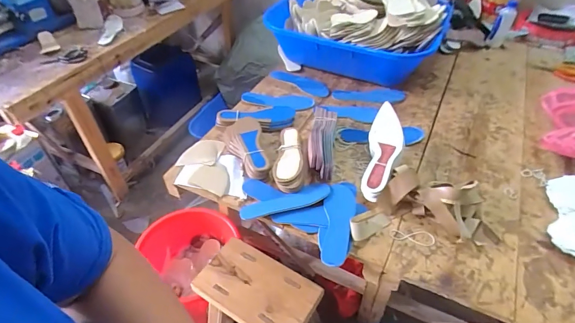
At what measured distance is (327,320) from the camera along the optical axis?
53.87 inches

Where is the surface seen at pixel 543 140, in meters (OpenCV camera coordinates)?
(0.753, -0.061, 1.047)

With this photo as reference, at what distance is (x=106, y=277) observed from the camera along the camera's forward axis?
33.4cm

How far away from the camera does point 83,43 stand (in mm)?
1514

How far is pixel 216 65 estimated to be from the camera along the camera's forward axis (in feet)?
8.69

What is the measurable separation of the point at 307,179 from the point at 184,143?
1261mm

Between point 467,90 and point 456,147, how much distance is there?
33.1cm

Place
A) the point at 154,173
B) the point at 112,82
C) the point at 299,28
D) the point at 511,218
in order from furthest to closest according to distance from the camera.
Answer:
1. the point at 112,82
2. the point at 154,173
3. the point at 299,28
4. the point at 511,218

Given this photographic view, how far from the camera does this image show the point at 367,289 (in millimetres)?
1255

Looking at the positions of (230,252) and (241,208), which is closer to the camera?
(241,208)

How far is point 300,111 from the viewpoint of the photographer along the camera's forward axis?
1.17 m

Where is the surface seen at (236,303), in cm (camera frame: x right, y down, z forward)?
(-13.8, 38.8, 97.1)

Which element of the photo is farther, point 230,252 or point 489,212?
point 230,252

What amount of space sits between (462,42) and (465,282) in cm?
115.4

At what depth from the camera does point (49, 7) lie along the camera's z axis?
155.7cm

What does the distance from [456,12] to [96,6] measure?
164.7 cm

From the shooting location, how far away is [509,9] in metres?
1.44

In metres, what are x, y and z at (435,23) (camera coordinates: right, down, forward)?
(0.488, -0.455, 1.173)

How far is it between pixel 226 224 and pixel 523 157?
993mm

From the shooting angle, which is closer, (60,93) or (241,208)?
(241,208)

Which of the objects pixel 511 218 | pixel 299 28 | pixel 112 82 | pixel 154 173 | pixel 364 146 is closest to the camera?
pixel 511 218

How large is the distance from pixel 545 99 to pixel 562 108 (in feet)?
0.20

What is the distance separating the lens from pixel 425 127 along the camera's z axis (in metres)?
1.10
